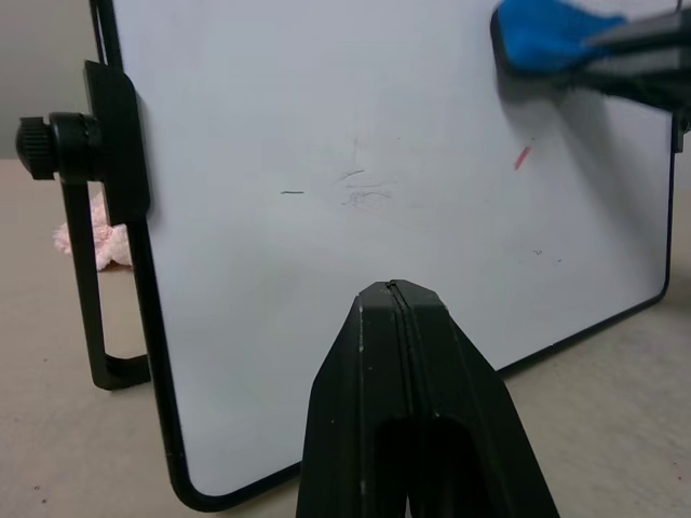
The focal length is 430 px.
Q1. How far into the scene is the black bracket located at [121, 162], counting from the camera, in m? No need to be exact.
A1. Approx. 0.10 m

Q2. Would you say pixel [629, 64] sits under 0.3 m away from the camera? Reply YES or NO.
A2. YES

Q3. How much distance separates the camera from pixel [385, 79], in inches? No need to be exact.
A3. Approx. 5 in

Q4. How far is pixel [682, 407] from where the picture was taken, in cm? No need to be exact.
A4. Approx. 18 cm

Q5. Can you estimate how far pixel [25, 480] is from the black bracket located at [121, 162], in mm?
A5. Approx. 119 mm

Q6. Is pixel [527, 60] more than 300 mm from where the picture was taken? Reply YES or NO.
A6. NO

